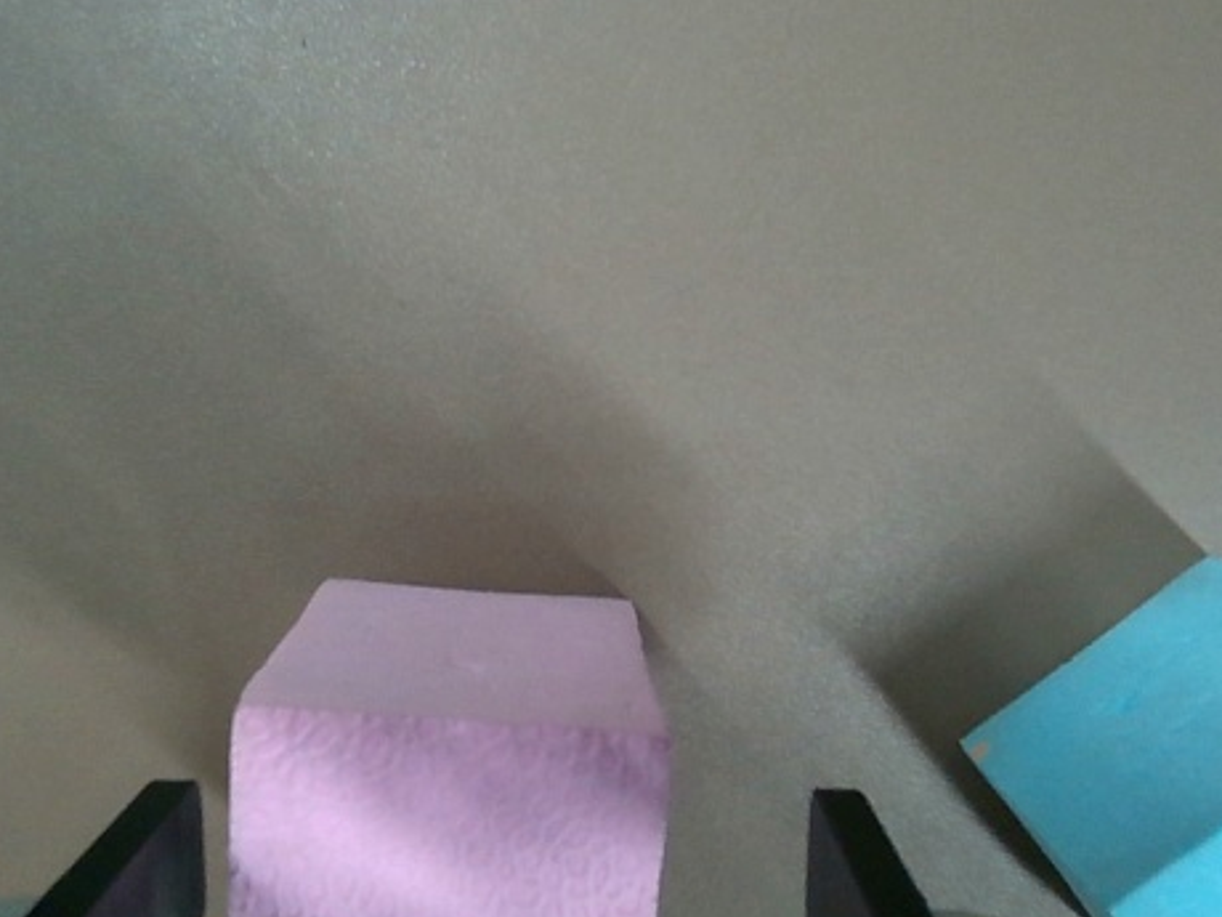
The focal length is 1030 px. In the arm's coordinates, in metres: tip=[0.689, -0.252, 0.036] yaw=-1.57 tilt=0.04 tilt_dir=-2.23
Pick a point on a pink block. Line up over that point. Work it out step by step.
Pink block: pixel (455, 867)
Spot straight below the gripper: (506, 839)
Error right in the picture: about -0.005 m
Error up in the picture: about 0.011 m, after correcting for the viewing angle (in raw pixels, the point is below the landing spot)
Picture right, in the arm's axes = (cos(yaw), sin(yaw)) = (cos(-1.57), sin(-1.57)) = (0.001, -1.000)
Picture up, in the arm's axes = (-sin(yaw), cos(yaw)) = (1.000, 0.001)
Move = error right * picture right + error up * picture up = -0.005 * (0.001, -1.000) + 0.011 * (1.000, 0.001) = (0.011, 0.005) m
New position = tip + move = (0.689, -0.252) + (0.011, 0.005) = (0.700, -0.247) m
Distance to move = sqrt(0.011^2 + 0.005^2) = 0.012 m
Lined up before the move (within 0.02 m)? 0.012 < 0.02, so yes
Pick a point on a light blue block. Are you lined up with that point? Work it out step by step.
Light blue block: pixel (1218, 745)
Spot straight below the gripper: (506, 839)
Error right in the picture: about 0.112 m
Error up in the picture: about 0.015 m
Picture right, in the arm's axes = (cos(yaw), sin(yaw)) = (cos(-1.57), sin(-1.57)) = (0.001, -1.000)
Picture up, in the arm's axes = (-sin(yaw), cos(yaw)) = (1.000, 0.001)
Move = error right * picture right + error up * picture up = 0.112 * (0.001, -1.000) + 0.015 * (1.000, 0.001) = (0.015, -0.112) m
New position = tip + move = (0.689, -0.252) + (0.015, -0.112) = (0.704, -0.364) m
Distance to move = sqrt(0.015^2 + (-0.112)^2) = 0.113 m
Lined up (within 0.02 m)? 0.113 >= 0.02, so no
